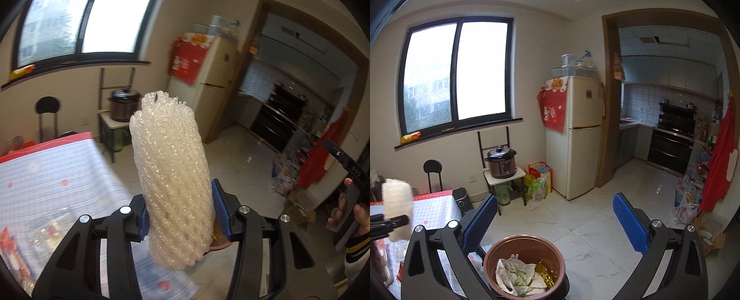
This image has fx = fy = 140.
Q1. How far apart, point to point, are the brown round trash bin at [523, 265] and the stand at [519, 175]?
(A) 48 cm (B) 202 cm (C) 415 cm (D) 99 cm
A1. (D)

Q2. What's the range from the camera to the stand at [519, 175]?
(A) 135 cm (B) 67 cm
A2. (A)

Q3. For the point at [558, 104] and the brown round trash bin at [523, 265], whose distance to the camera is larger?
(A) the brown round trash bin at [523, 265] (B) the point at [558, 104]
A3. (B)

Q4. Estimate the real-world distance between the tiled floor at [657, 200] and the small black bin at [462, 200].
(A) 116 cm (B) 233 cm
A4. (B)

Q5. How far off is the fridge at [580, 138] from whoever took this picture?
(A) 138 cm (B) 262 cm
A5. (A)

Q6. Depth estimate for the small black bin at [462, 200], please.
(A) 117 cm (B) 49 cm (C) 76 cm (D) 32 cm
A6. (A)

